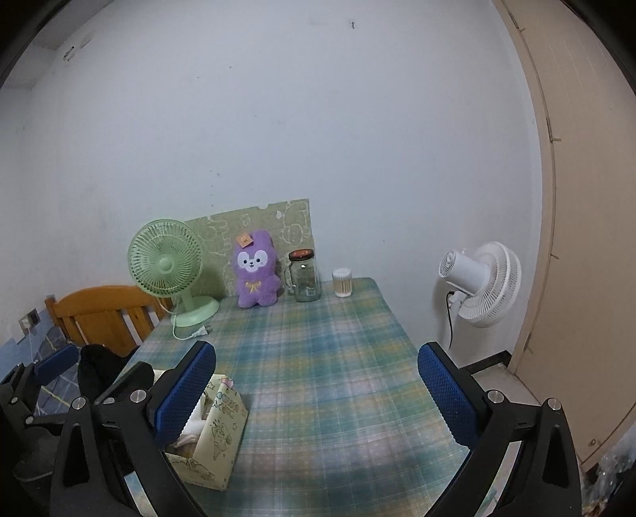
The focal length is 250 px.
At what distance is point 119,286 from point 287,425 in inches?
33.99

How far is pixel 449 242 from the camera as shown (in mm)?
788

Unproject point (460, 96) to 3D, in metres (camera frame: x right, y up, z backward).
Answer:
(0.520, 0.640, -0.589)

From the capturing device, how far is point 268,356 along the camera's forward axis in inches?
19.43

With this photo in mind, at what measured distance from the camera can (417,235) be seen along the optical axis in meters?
0.773

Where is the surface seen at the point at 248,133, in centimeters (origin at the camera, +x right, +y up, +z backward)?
(-20.1, 41.9, -62.4)

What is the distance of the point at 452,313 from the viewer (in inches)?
28.00

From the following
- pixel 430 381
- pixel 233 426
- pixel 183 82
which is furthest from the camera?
pixel 183 82

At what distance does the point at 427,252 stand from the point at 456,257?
0.170 metres

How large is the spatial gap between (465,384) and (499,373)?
4.853 feet

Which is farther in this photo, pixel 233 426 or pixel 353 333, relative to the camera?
pixel 353 333

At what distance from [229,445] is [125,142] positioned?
0.944m

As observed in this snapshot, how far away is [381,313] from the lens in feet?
1.930

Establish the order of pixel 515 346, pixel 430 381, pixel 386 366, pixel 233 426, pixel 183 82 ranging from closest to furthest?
pixel 430 381
pixel 233 426
pixel 386 366
pixel 183 82
pixel 515 346

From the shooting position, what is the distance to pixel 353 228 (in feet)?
2.473

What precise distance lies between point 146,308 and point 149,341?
0.291m

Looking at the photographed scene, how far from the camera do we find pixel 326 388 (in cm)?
39.3

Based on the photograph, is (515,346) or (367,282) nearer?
(367,282)

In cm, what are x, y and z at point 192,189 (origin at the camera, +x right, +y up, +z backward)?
(-38.6, 26.6, -66.9)

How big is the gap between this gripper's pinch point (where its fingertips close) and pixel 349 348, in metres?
0.383

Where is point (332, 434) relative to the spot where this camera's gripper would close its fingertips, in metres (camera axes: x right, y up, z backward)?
(0.023, -0.198, -0.173)

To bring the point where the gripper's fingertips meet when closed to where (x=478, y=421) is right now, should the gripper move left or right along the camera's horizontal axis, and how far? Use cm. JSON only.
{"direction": "right", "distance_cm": 5.1}

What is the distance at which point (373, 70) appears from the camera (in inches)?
22.12

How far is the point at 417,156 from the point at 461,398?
2.606ft

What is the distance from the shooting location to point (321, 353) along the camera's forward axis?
48.5 centimetres

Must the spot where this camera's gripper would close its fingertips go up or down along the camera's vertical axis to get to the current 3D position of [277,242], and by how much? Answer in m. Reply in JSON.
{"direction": "up", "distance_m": 0.135}

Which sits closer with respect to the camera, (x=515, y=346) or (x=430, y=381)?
(x=430, y=381)
